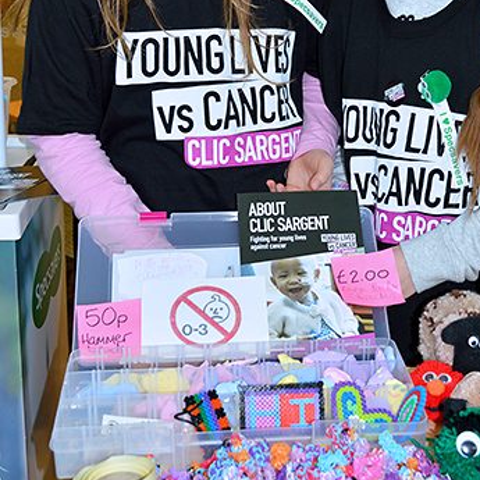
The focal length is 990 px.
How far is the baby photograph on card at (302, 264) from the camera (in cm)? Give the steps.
Edge pixels: (300, 193), (300, 338)
Physical size ≈ 17.7 cm
Size in the image = 338 - 193 = 145 px
Distance from the camera = focal length × physical size / size in the image = 990 × 17.7 / 145 = 120.8 cm
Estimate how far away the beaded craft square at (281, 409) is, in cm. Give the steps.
Edge pixels: (239, 409), (324, 405)
Physical size ≈ 9.2 cm
Size in the image = √((324 - 239)² + (409 - 405)²) = 85 px
Distance from the camera = focal length × physical size / size in the image = 990 × 9.2 / 85 = 107.2 cm
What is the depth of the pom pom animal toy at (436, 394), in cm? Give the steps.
Edge pixels: (457, 371), (429, 420)
Physical size ≈ 6.8 cm
Size in the image = √((457 - 429)² + (420 - 371)²) = 56 px
Distance from the camera = focal length × physical size / size in the image = 990 × 6.8 / 56 = 120.2 cm
